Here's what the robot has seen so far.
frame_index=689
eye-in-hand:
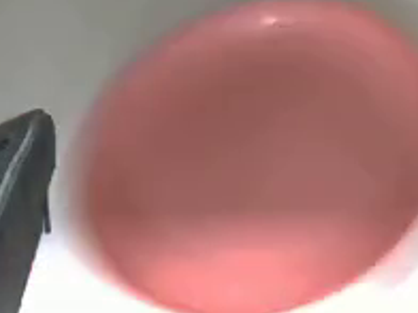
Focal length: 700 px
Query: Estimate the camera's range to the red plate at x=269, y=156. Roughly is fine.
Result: Close to 33 cm.
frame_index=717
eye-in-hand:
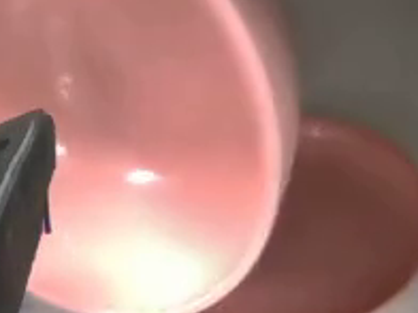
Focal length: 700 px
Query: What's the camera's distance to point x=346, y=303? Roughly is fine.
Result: 40 cm, roughly.
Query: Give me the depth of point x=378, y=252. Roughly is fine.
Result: Its depth is about 42 cm.
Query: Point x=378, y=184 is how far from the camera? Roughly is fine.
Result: 45 cm or so.
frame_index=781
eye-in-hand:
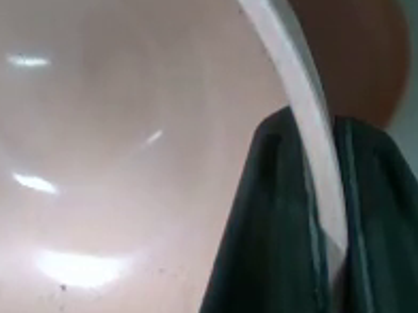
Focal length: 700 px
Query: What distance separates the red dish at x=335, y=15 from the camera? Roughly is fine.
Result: Estimated at 32 cm.
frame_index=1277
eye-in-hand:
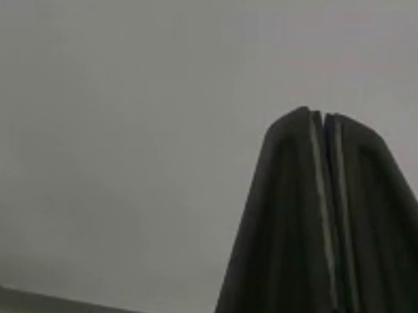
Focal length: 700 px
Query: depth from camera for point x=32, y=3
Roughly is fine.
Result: Point x=32, y=3 sits about 43 cm away.
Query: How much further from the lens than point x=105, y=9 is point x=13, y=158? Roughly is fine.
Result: That's about 15 cm.
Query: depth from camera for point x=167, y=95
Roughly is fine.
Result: Somewhere near 47 cm.
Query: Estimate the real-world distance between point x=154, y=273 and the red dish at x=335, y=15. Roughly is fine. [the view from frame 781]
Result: Approximately 19 cm.
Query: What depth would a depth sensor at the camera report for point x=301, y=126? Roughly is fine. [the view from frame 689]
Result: Point x=301, y=126 sits about 34 cm away.
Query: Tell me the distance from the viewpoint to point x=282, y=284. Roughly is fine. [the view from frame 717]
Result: I'd estimate 41 cm.
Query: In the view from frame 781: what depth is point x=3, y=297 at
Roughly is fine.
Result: 18 cm from the camera.
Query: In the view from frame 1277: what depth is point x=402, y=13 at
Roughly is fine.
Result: 38 cm or so.
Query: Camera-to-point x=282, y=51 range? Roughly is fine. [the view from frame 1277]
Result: Point x=282, y=51 sits about 42 cm away.
